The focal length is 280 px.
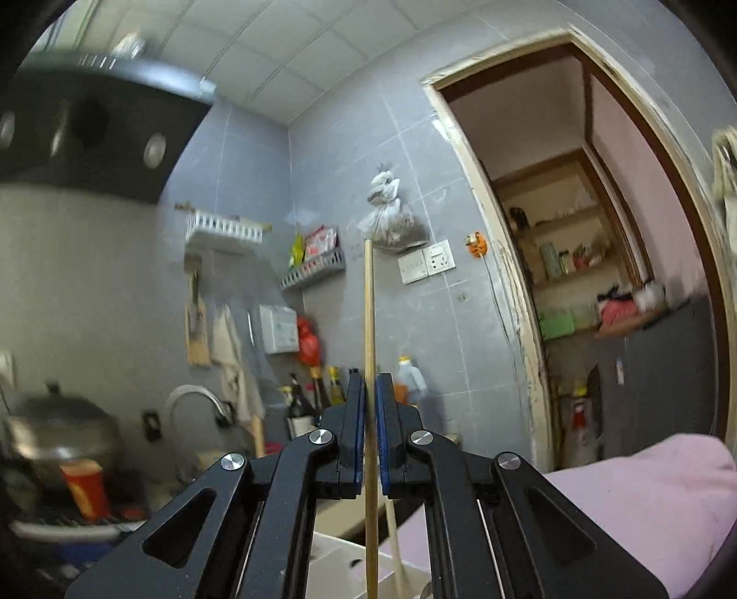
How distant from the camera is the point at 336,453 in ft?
0.254

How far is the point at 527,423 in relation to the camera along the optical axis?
24.22 inches

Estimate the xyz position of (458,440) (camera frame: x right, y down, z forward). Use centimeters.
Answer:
(25.9, 37.4, 70.4)

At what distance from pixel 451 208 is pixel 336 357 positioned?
25.22 inches

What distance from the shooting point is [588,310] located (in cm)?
146.9

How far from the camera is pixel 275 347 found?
0.895 m

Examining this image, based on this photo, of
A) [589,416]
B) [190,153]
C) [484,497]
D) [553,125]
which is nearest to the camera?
[484,497]

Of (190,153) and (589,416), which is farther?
(589,416)

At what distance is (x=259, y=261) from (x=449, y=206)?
704 millimetres

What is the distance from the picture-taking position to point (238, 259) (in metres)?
0.937

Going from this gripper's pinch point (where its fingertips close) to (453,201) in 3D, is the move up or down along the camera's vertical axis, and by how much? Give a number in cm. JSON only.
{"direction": "up", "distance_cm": 35.4}

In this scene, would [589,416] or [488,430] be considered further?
[589,416]

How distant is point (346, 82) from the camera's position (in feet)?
3.589

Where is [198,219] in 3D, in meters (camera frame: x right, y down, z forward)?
(-0.498, -0.261, 0.707)

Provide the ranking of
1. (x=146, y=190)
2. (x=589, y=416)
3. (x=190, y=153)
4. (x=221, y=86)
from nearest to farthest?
1. (x=146, y=190)
2. (x=190, y=153)
3. (x=221, y=86)
4. (x=589, y=416)

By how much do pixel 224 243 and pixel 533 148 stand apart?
217.4 centimetres

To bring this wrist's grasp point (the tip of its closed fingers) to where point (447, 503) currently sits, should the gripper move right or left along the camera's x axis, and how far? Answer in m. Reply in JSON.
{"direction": "right", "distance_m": 0.018}

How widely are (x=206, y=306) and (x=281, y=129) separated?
1.110m

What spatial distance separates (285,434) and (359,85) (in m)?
1.521

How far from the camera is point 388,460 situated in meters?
0.073

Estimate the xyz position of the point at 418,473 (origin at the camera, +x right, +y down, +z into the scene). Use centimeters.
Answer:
(1.5, 4.6, 6.8)

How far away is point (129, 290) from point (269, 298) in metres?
0.519

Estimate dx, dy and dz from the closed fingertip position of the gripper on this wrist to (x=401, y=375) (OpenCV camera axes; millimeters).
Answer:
(99, 151, 636)

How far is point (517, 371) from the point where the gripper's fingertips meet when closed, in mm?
664

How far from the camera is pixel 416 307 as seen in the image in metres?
0.833

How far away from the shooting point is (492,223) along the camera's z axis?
71.0cm

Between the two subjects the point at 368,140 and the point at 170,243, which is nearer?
the point at 170,243
